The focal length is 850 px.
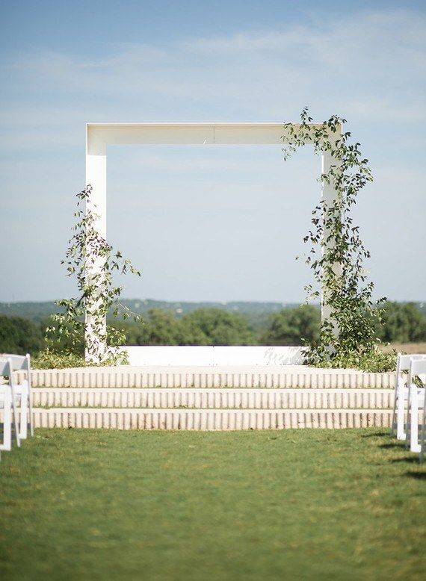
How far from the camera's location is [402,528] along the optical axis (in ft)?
13.0

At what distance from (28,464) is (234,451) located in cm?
146

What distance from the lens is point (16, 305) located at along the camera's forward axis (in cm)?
2172

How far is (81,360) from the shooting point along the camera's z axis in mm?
9969

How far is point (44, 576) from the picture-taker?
3266mm

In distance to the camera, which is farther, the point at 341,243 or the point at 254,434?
the point at 341,243

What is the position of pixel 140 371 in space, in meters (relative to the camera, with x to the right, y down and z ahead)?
(-0.80, 0.89, 9.38)

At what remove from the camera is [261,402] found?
795 centimetres

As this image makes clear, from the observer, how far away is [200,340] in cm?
5638

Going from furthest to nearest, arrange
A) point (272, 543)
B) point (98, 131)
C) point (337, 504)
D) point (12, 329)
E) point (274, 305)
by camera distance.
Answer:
point (274, 305), point (12, 329), point (98, 131), point (337, 504), point (272, 543)

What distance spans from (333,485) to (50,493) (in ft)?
5.24

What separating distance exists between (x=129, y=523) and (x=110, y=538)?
0.26 meters

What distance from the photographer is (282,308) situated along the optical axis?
2467 inches

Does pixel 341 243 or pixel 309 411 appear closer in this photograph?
pixel 309 411

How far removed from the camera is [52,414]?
23.4ft

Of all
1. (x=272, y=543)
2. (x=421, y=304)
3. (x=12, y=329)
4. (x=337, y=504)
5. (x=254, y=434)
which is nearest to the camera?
(x=272, y=543)

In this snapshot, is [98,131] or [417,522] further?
[98,131]

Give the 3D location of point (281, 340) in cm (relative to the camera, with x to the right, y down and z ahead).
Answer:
(489, 361, 6084)

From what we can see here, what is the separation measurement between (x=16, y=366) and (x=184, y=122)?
4923 millimetres

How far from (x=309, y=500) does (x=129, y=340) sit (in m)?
35.8

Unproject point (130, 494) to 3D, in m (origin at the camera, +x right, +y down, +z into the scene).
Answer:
(-0.45, 1.11, 4.63)

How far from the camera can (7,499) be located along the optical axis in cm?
451

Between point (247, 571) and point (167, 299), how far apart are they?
37869 mm
